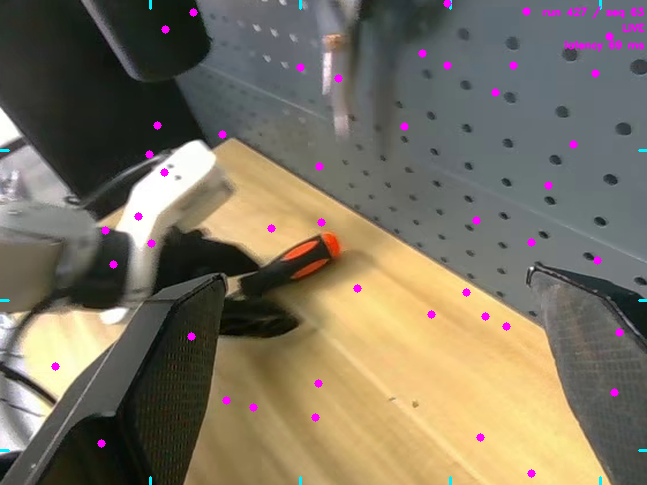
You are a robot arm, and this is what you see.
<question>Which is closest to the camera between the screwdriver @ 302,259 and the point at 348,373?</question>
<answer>The point at 348,373</answer>
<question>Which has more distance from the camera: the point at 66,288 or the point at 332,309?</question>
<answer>The point at 332,309</answer>
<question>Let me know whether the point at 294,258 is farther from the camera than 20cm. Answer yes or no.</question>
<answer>Yes</answer>
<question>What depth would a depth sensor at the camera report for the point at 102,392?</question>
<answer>6.4cm</answer>
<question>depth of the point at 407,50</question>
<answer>24.3cm</answer>
